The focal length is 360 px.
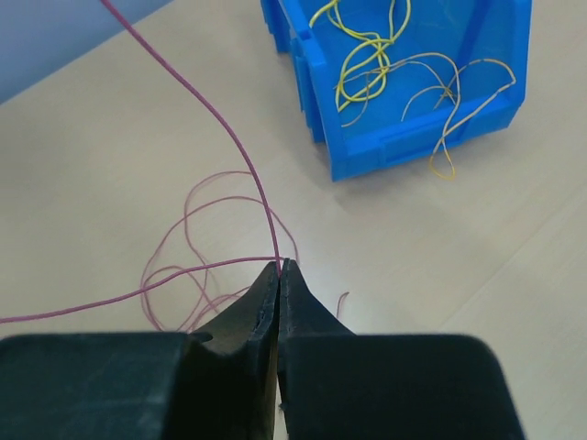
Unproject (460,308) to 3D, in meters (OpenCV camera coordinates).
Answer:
(0.119, 0.062, 0.259)

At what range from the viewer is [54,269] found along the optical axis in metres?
0.318

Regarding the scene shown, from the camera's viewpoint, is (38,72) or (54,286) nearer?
(54,286)

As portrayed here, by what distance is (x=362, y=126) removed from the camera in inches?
13.21

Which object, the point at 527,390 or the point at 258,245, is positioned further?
the point at 258,245

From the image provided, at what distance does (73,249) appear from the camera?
1.065ft

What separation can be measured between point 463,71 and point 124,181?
324mm

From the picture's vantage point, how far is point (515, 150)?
309 millimetres

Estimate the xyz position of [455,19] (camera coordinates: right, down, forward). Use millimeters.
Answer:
(133, -168, 297)

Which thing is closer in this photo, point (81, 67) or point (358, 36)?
point (358, 36)

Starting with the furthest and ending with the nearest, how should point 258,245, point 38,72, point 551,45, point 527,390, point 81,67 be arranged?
point 38,72, point 81,67, point 551,45, point 258,245, point 527,390

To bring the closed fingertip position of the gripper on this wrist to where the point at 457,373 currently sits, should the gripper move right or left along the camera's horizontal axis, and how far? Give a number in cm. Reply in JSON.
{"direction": "right", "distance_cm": 1.9}

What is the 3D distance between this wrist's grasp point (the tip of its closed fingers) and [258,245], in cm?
15.5

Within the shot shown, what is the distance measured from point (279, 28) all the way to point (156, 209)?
220mm

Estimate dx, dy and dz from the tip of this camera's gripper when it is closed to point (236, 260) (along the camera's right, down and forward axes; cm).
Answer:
(-4.3, 1.2, 14.9)

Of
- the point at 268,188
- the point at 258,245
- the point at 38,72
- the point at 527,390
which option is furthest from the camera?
the point at 38,72

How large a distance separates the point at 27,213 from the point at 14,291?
80mm

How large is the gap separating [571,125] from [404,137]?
168 millimetres

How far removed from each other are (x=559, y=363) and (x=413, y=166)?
178mm

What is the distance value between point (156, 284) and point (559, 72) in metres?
0.415

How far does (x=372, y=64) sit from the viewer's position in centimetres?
36.1

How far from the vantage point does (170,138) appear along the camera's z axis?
367 mm

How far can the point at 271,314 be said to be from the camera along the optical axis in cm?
9.0

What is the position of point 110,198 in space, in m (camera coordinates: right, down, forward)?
(-0.177, -0.023, 0.344)

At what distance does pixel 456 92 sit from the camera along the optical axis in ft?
1.039

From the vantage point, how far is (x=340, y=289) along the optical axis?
277 mm

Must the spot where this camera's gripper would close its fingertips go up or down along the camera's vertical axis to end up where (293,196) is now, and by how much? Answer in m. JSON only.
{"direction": "up", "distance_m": 0.042}
